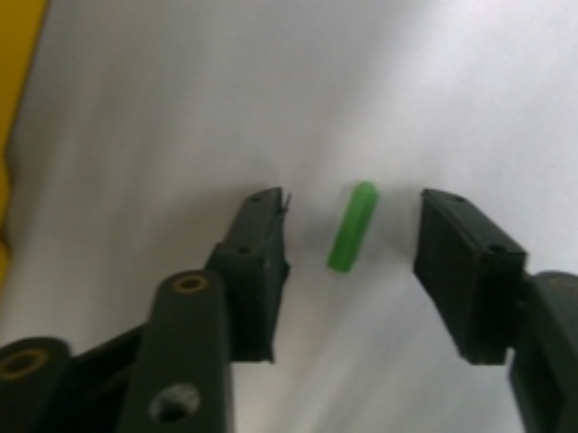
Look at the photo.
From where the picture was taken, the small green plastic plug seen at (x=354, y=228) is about 10.9 centimetres away.
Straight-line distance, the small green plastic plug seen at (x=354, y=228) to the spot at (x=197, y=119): 5.3 centimetres.
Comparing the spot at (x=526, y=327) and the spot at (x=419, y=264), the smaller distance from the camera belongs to the spot at (x=526, y=327).
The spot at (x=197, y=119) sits 11.1 centimetres from the camera.
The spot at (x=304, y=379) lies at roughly 12.5 centimetres from the camera.
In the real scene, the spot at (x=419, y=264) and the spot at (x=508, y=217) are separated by 2.8 centimetres, point to point.
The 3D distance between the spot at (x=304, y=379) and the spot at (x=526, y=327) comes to 7.8 centimetres.
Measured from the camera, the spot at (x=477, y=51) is 9.7 centimetres away.
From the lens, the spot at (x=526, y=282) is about 6.8 centimetres away.
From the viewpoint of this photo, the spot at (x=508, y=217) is 10.5 centimetres away.
